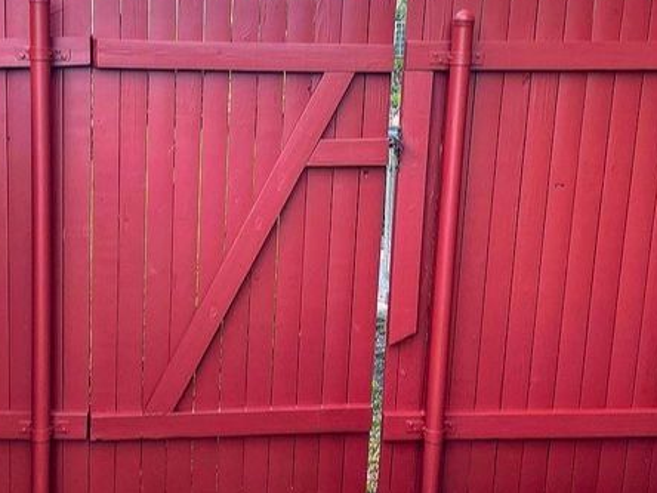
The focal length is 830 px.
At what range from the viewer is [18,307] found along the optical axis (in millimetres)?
2962

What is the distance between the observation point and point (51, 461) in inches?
122

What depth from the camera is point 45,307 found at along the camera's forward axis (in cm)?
289

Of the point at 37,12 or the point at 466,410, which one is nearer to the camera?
the point at 37,12

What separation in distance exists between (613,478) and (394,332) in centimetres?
112

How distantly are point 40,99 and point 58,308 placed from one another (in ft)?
2.52

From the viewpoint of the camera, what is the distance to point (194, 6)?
2808mm

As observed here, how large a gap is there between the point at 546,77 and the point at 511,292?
0.80m

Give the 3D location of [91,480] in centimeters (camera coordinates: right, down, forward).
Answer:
(-92, 91, 317)

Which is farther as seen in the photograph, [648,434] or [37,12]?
[648,434]

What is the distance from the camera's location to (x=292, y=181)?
299 centimetres

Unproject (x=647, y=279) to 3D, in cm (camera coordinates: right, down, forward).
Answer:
(120, 12, 327)

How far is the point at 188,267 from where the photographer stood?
305 cm

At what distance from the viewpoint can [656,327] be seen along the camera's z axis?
3.32m

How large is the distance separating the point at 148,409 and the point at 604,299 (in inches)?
70.3

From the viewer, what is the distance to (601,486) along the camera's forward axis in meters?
3.46

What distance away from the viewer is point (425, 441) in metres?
3.24

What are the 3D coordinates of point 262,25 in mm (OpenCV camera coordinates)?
(-231, -769, 2861)

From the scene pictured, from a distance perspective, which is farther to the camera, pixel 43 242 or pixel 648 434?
pixel 648 434

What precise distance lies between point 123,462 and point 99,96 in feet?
4.61

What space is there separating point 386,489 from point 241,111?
1.57m
